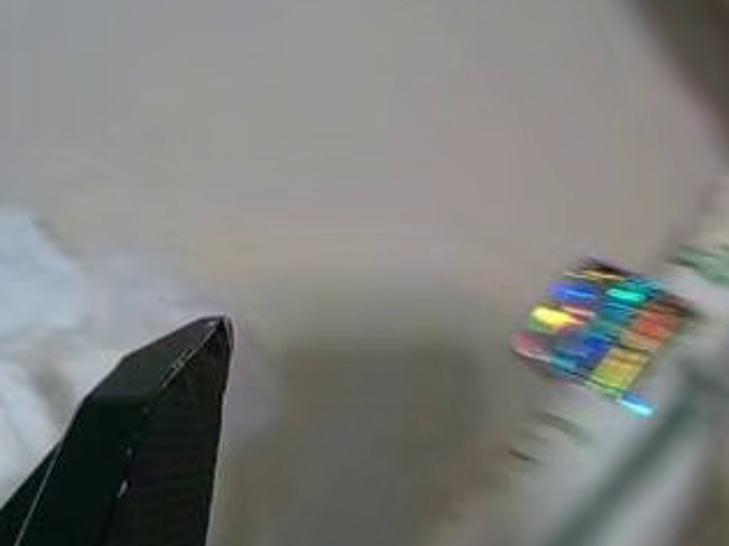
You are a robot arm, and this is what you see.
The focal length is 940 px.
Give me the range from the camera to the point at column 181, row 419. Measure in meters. 0.096 meters
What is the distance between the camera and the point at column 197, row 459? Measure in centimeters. 10.0 centimeters
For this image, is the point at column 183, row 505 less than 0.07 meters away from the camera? no
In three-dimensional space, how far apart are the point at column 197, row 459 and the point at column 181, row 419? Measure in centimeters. 0.7 centimeters
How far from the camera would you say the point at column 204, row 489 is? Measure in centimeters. 10.1 centimeters
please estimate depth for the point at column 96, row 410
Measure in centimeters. 8.9 centimeters
